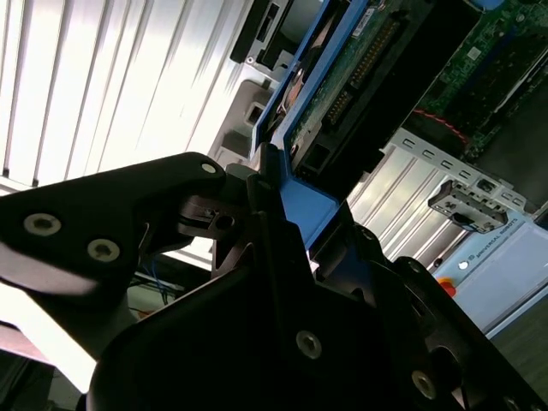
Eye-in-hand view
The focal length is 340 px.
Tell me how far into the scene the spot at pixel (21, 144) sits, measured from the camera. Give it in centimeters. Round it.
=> 46 cm
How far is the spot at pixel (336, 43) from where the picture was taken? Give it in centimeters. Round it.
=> 15 cm
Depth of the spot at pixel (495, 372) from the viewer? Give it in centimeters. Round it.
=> 9 cm
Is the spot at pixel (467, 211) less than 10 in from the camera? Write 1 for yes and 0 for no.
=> 0
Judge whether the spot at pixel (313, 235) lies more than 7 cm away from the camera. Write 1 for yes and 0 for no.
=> 1
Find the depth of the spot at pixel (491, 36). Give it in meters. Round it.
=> 0.39 m
